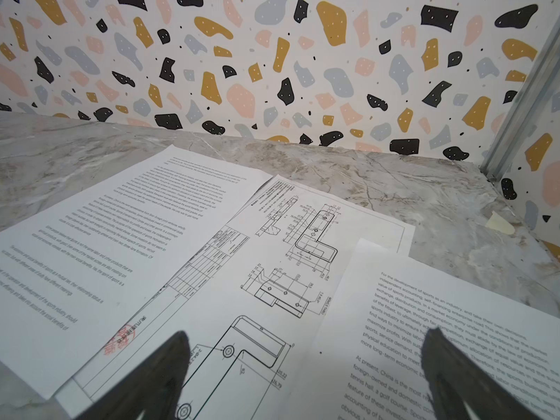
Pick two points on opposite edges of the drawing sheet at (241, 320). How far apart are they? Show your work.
Physical size ≈ 14.2 cm
Edge pixels: (185, 264), (295, 374)
Apparent size = √((295 − 185)² + (374 − 264)²) = 156 px
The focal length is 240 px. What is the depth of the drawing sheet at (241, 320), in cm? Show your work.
Depth = focal length × physical size / apparent size = 240 × 14.2 / 156 = 21.8 cm
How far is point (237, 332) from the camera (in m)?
0.191
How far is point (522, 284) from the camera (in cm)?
24.1
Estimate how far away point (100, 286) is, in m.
0.213
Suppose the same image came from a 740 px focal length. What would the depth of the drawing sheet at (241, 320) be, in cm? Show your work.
Depth = focal length × physical size / apparent size = 740 × 14.2 / 156 = 67.4 cm
